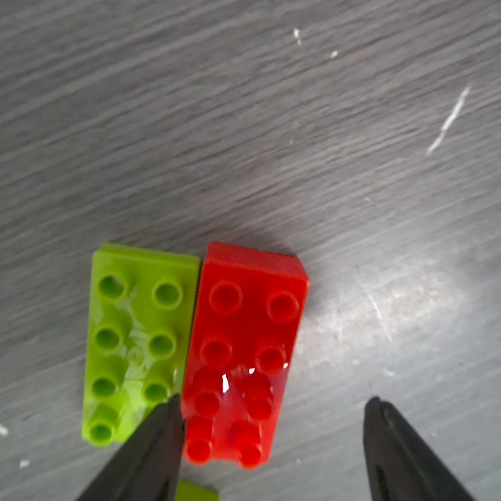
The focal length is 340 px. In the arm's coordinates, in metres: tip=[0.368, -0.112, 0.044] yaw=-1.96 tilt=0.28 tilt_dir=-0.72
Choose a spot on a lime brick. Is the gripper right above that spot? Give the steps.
Lime brick: at (137, 339)
Spot straight below the gripper: (265, 407)
Offset right in the picture: about -0.039 m
Offset up in the picture: about 0.019 m
Picture right, in the arm's axes = (cos(yaw), sin(yaw)) = (cos(-1.96), sin(-1.96)) = (-0.379, -0.925)
Picture up, in the arm's axes = (-sin(yaw), cos(yaw)) = (0.925, -0.379)
Move = offset right * picture right + offset up * picture up = -0.039 * (-0.379, -0.925) + 0.019 * (0.925, -0.379) = (0.032, 0.029) m
Target = tip + move = (0.368, -0.112) + (0.032, 0.029) = (0.400, -0.083) m
Length of the move = sqrt(0.032^2 + 0.029^2) = 0.043 m
Lined up (within 0.02 m)? 0.043 >= 0.02, so no
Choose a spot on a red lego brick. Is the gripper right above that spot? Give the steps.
Red lego brick: at (246, 350)
Spot straight below the gripper: (265, 407)
Offset right in the picture: about -0.005 m
Offset up in the picture: about 0.018 m
Picture right, in the arm's axes = (cos(yaw), sin(yaw)) = (cos(-1.96), sin(-1.96)) = (-0.379, -0.925)
Picture up, in the arm's axes = (-sin(yaw), cos(yaw)) = (0.925, -0.379)
Move = offset right * picture right + offset up * picture up = -0.005 * (-0.379, -0.925) + 0.018 * (0.925, -0.379) = (0.019, -0.002) m
Target = tip + move = (0.368, -0.112) + (0.019, -0.002) = (0.387, -0.114) m
Length of the move = sqrt(0.019^2 + (-0.002)^2) = 0.019 m
Lined up (within 0.02 m)? 0.019 < 0.02, so yes
